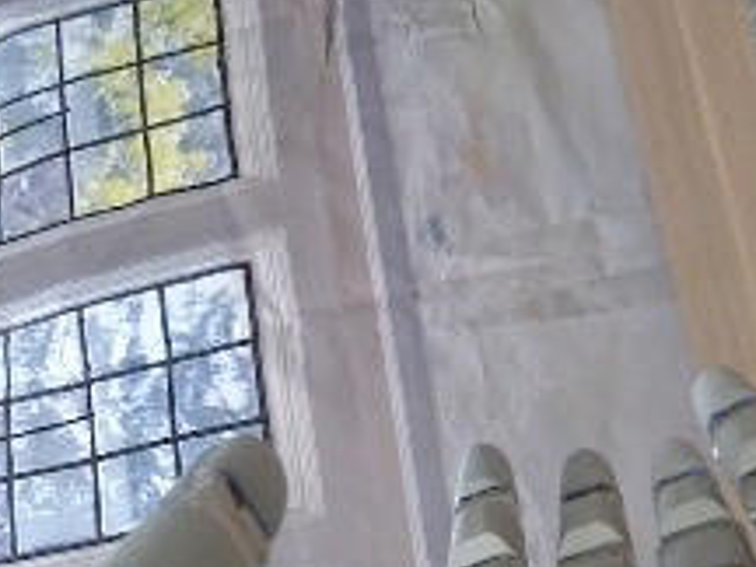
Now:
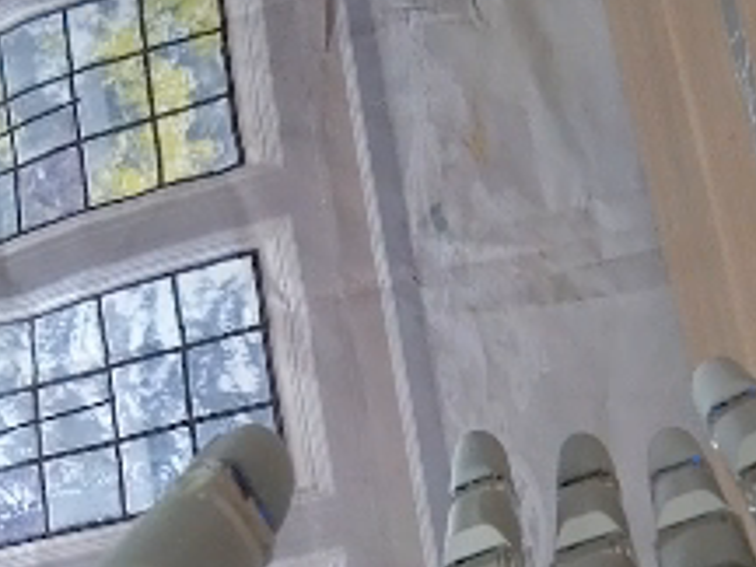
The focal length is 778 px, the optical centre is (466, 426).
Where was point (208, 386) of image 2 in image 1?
[193, 402]
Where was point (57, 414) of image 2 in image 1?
[29, 431]
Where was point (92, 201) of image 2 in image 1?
[78, 211]
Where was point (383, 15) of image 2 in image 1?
[383, 30]
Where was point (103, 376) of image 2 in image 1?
[82, 390]
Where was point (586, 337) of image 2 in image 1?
[589, 354]
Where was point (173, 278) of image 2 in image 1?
[160, 290]
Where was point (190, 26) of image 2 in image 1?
[186, 39]
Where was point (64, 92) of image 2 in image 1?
[53, 103]
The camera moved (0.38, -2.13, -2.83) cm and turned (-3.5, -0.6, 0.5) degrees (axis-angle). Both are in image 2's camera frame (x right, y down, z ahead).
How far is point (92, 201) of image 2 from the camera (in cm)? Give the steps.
Match in image 1: (78, 211)
Lens distortion: small, but non-square pixels can throw off triangulation
Estimated depth: about 62.1 cm
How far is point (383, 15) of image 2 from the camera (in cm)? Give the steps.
Match in image 1: (383, 30)
Lens distortion: small, but non-square pixels can throw off triangulation
Estimated depth: about 60.7 cm
